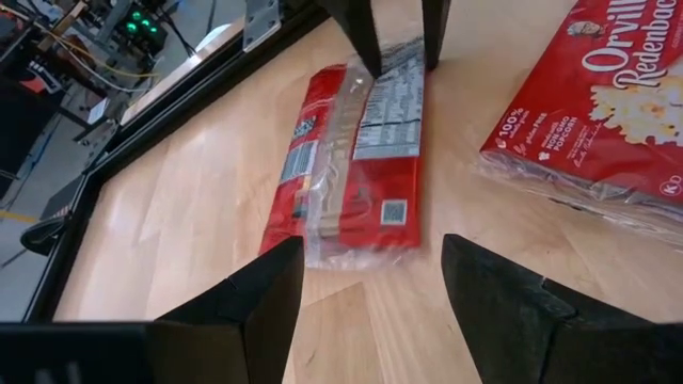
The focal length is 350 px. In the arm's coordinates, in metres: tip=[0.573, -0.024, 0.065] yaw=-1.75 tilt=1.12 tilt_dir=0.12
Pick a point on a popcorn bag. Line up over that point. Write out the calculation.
Popcorn bag: at (584, 143)
Spot straight below the gripper: (441, 314)
Error right in the picture ~ 0.075 m
Error up in the picture ~ 0.049 m
Picture right, in the arm's axes = (cos(yaw), sin(yaw)) = (cos(-1.75), sin(-1.75)) = (-0.178, -0.984)
Picture up, in the arm's axes = (-sin(yaw), cos(yaw)) = (0.984, -0.178)
Move = error right * picture right + error up * picture up = 0.075 * (-0.178, -0.984) + 0.049 * (0.984, -0.178) = (0.035, -0.083) m
Target = tip + move = (0.573, -0.024) + (0.035, -0.083) = (0.608, -0.107) m
Distance to move = sqrt(0.035**2 + (-0.083)**2) = 0.090 m
Lined up to begin with (within 0.02 m)? 0.090 >= 0.02, so no
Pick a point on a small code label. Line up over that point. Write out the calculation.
Small code label: at (300, 160)
Spot straight below the gripper: (441, 314)
Error right in the picture ~ -0.068 m
Error up in the picture ~ 0.109 m
Picture right, in the arm's axes = (cos(yaw), sin(yaw)) = (cos(-1.75), sin(-1.75)) = (-0.178, -0.984)
Picture up, in the arm's axes = (-sin(yaw), cos(yaw)) = (0.984, -0.178)
Move = error right * picture right + error up * picture up = -0.068 * (-0.178, -0.984) + 0.109 * (0.984, -0.178) = (0.119, 0.048) m
Target = tip + move = (0.573, -0.024) + (0.119, 0.048) = (0.692, 0.024) m
Distance to move = sqrt(0.119**2 + 0.048**2) = 0.128 m
Lined up to begin with (within 0.02 m)? 0.128 >= 0.02, so no
